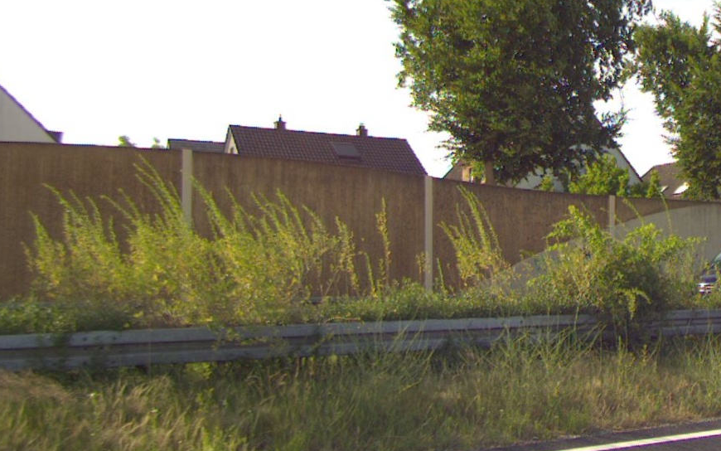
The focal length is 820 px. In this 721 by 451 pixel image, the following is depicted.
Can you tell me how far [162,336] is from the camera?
771cm

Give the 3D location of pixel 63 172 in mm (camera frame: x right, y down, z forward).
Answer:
(-6144, -1066, 19257)

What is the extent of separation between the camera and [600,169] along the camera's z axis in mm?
44626

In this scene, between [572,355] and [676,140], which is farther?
[676,140]

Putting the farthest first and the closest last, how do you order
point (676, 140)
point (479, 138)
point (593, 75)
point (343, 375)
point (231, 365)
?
point (676, 140), point (593, 75), point (479, 138), point (231, 365), point (343, 375)

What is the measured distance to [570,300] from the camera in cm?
907

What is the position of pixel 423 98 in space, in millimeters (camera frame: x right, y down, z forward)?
(2183, -4109, 27666)

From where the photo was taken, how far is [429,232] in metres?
22.0

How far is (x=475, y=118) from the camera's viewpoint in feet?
88.3

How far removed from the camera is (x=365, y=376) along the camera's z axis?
765 cm

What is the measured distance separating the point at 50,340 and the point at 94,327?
323mm

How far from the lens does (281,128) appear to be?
46098 millimetres

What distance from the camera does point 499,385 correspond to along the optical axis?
7.30 meters

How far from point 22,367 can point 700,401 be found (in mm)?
5799

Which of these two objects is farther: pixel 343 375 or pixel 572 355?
pixel 572 355

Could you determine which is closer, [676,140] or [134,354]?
[134,354]

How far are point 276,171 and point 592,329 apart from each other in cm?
1270

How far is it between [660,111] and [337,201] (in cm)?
2161

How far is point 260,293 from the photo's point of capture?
7990 mm

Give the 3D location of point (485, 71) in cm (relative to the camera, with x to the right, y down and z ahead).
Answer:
(403, -478, 2617)

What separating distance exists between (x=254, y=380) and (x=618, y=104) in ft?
88.2

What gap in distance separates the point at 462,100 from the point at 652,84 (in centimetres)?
1329

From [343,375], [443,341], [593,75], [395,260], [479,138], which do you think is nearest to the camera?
[343,375]
